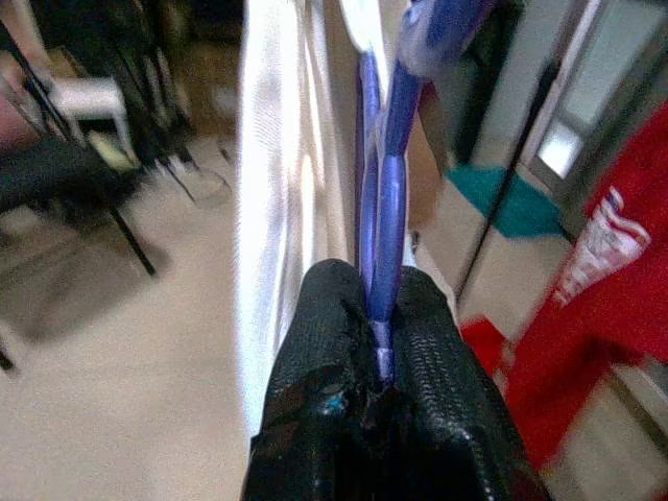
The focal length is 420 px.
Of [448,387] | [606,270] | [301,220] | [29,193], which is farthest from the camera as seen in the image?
[29,193]

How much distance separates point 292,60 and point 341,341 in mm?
88

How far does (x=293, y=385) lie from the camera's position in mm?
60

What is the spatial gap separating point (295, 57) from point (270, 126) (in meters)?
0.02

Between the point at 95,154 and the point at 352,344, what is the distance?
3.437ft

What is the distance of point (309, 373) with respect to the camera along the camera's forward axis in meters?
0.06

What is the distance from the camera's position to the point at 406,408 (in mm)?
60

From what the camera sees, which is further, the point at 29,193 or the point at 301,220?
the point at 29,193

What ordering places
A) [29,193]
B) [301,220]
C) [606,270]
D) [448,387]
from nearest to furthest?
[448,387]
[301,220]
[606,270]
[29,193]

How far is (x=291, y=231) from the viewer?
0.11 meters

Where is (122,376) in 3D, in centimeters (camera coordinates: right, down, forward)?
(-43.4, 27.0, 86.5)

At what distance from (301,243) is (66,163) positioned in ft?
3.21

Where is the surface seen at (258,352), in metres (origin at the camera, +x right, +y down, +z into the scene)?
(-0.019, 0.027, 0.104)

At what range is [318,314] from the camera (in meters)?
0.07

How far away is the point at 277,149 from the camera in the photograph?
0.12m

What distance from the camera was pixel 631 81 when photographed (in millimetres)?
1097

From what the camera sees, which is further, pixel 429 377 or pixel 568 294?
pixel 568 294

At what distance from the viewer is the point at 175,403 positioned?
0.84 m

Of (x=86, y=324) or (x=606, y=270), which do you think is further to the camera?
(x=86, y=324)

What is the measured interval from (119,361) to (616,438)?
3.472 feet

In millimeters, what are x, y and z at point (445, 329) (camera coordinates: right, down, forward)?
(18, 14, 69)

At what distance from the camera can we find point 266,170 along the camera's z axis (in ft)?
0.38

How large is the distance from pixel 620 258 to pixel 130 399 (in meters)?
0.86
